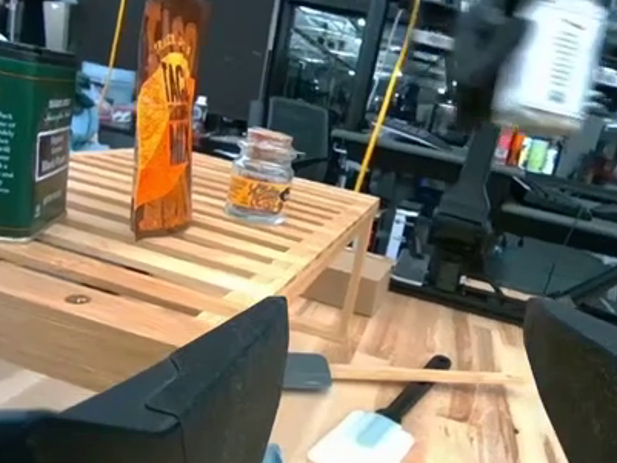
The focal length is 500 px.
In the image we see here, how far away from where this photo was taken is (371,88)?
1240mm

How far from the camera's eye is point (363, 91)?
48.38 inches

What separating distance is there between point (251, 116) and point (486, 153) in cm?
230.2

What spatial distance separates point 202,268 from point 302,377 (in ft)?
0.840

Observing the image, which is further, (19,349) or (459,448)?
(459,448)

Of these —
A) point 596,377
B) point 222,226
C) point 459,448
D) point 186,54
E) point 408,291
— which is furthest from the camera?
point 408,291

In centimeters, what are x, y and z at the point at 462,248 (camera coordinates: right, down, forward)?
(23.2, 2.6, 73.6)

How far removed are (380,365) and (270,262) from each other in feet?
0.988

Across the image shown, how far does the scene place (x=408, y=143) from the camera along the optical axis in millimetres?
1168

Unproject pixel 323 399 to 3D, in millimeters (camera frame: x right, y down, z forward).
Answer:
(14, 149, 442)

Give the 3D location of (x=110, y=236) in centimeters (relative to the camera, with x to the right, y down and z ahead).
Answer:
(-9.6, 0.2, 25.1)

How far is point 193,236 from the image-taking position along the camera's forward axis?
0.277 metres

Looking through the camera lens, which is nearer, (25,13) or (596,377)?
(596,377)

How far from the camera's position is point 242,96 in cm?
305.4

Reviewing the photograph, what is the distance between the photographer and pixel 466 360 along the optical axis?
22.32 inches

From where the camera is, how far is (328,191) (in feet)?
1.641

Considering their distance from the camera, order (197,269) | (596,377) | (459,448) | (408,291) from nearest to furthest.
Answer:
(596,377) < (197,269) < (459,448) < (408,291)

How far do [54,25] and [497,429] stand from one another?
3539 mm

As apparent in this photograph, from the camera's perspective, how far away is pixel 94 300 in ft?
0.607

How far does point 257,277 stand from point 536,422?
0.370 m

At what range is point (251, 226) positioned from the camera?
0.321m

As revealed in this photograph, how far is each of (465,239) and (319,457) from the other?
444 mm
